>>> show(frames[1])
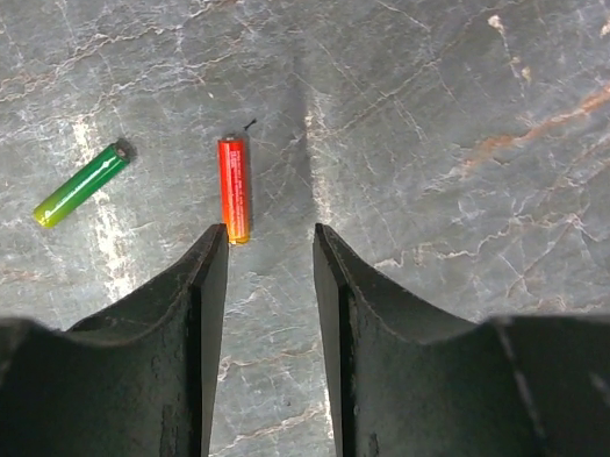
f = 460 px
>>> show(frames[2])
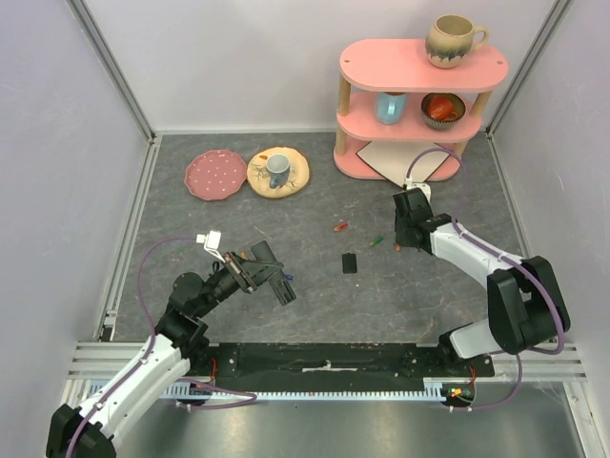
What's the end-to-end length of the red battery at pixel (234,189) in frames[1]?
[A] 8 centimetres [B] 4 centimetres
[B] 4 centimetres
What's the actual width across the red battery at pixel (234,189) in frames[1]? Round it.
1 centimetre
